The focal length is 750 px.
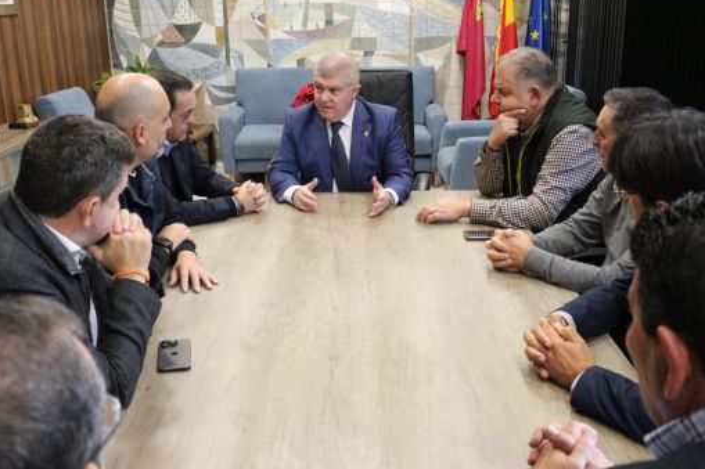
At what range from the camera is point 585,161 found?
262 cm

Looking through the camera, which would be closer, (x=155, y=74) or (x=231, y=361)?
(x=231, y=361)

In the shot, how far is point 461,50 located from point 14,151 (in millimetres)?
3425

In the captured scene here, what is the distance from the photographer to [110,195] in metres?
1.59

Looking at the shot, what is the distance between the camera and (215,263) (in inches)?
86.4

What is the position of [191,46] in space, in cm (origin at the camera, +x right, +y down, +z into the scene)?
(-130, -152, 613)

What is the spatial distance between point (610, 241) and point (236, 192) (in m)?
1.30

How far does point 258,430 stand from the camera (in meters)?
1.33

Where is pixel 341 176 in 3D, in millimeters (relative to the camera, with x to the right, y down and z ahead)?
(-48, -250, 3256)

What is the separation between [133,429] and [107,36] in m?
5.45

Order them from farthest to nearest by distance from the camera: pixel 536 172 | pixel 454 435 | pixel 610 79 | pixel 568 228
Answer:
pixel 610 79
pixel 536 172
pixel 568 228
pixel 454 435

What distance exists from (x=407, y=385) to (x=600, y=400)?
362mm

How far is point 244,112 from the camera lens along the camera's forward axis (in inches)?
231

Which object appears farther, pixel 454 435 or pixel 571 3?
pixel 571 3

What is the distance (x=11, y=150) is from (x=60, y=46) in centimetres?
170

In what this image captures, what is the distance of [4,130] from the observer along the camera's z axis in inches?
177

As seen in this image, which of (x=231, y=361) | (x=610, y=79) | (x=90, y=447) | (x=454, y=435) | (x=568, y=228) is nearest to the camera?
(x=90, y=447)

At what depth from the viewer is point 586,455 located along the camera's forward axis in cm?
113

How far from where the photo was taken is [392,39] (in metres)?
6.06

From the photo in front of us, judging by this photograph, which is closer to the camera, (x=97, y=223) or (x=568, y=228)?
(x=97, y=223)

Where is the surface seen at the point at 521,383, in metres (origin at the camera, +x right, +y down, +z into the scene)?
(0.33, 0.29, 1.48)

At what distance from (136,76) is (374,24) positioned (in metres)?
4.04

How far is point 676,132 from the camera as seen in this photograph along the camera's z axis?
1653mm
